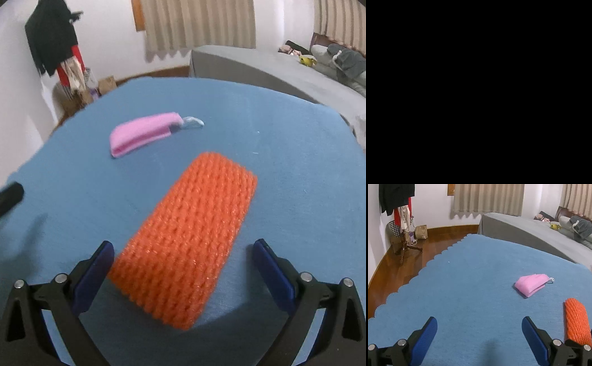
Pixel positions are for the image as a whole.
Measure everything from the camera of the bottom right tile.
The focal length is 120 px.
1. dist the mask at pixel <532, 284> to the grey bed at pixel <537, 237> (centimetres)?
90.9 centimetres
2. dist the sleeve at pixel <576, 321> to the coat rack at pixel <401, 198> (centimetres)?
148.5 centimetres
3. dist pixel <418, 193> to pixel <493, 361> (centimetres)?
238.2 centimetres
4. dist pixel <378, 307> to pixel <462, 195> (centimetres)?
227.6 centimetres
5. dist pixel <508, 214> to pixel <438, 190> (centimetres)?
158.3 centimetres
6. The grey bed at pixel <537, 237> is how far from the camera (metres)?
0.955 metres
